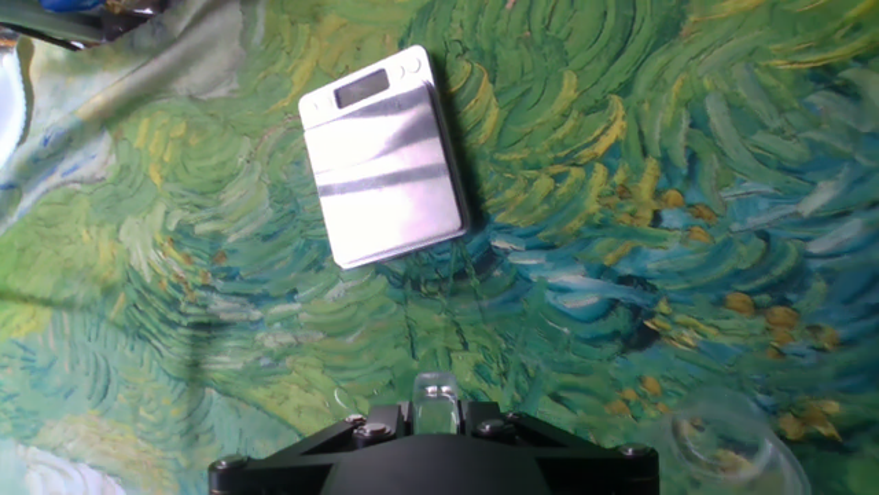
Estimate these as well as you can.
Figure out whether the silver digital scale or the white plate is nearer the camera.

The silver digital scale

